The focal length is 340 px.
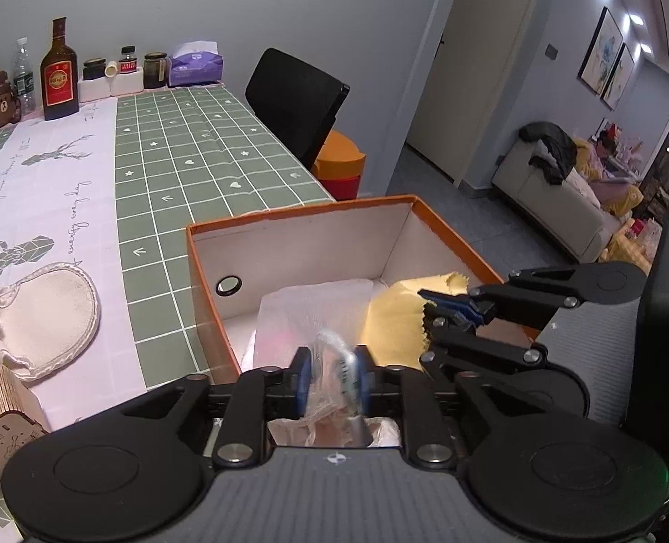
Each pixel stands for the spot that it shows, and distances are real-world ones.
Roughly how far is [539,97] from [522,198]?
77.6 centimetres

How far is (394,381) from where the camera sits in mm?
104

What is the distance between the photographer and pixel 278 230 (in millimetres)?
253

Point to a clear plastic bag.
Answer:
[315, 311]

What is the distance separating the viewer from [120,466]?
4.8cm

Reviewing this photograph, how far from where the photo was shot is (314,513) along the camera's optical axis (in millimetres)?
44

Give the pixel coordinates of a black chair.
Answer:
(296, 102)

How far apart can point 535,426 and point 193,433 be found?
0.270 feet

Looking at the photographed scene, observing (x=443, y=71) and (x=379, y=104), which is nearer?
(x=379, y=104)

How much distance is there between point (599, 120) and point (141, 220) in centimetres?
417.0

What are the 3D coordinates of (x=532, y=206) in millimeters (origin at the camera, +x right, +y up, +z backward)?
(1402, 467, -2088)

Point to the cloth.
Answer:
(393, 320)

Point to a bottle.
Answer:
(60,73)

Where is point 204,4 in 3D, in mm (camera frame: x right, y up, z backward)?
(-365, 747, -672)

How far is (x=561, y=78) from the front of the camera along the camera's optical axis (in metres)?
1.812

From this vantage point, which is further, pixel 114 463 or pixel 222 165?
pixel 222 165

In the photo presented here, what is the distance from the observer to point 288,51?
92.3 cm

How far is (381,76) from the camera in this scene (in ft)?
3.861

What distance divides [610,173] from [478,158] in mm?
1396

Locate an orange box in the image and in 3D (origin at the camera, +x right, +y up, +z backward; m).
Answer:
[298,212], at (-0.027, 0.044, -0.252)

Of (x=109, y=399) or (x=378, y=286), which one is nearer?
(x=109, y=399)

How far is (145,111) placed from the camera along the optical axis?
0.604m

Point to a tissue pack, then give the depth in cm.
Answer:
[196,63], 73.1 cm
